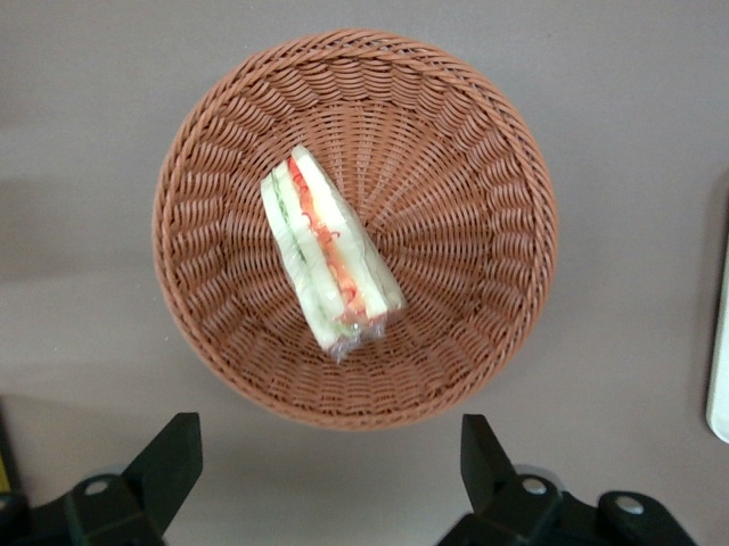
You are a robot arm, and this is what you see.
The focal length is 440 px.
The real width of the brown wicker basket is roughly 288 millimeters.
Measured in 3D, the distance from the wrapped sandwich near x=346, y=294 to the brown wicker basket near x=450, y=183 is 143 millimeters.
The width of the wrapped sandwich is 57 millimeters.
